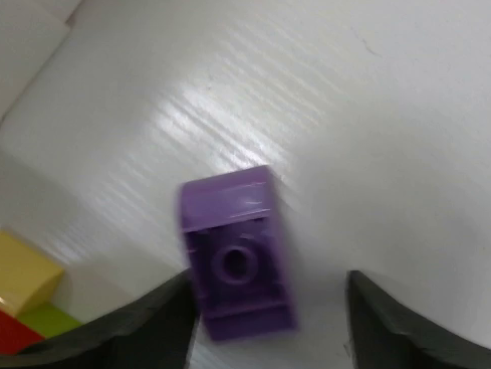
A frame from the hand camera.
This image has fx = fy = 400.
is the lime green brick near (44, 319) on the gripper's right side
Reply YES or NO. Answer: NO
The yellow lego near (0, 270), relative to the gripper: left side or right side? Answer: My answer: left.
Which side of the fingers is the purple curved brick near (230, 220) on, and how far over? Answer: 0.5in left.
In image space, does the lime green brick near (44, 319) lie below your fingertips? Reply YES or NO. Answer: YES.
